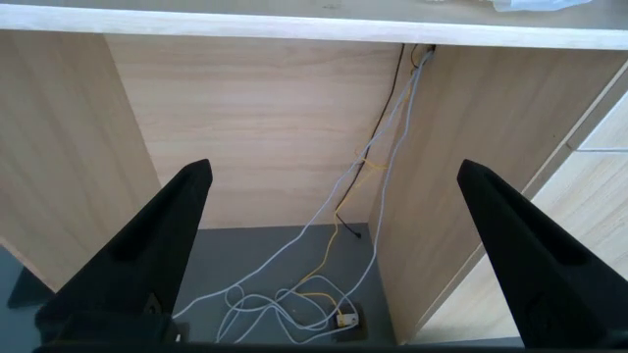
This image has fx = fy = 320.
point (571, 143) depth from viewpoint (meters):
0.420
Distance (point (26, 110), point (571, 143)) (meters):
0.778
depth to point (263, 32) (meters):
0.273
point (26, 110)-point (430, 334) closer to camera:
point (26, 110)
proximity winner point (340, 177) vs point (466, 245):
point (466, 245)
